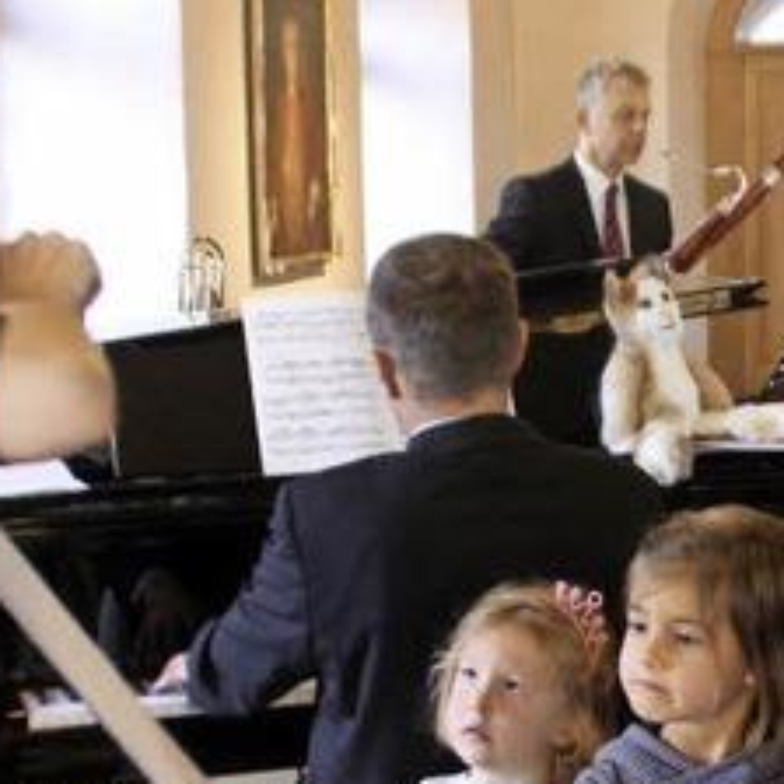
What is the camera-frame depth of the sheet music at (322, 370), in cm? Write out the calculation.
Edges: (298, 288), (330, 468)
Physical size across the line of sight ≈ 27.7 cm
Apparent size = √((330 − 298)² + (468 − 288)²) = 183 px
Focal length ≈ 2420 px
Distance = focal length × physical size / apparent size = 2420 × 27.7 / 183 = 366.3 cm
